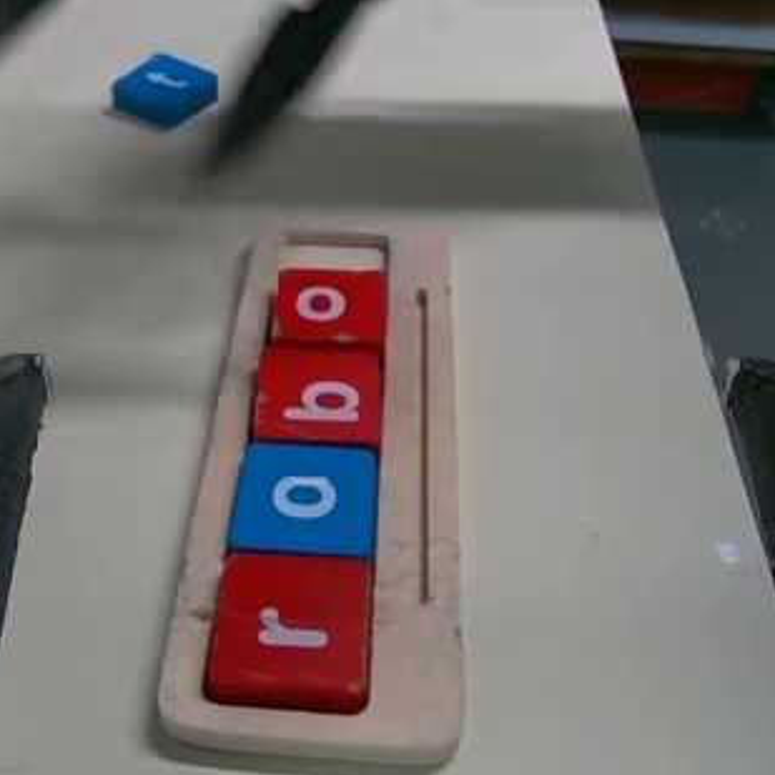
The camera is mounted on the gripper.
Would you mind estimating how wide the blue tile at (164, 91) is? ~4.0 cm
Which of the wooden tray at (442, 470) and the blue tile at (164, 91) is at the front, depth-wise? the wooden tray
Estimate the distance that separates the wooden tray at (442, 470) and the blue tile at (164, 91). ~20.0 cm
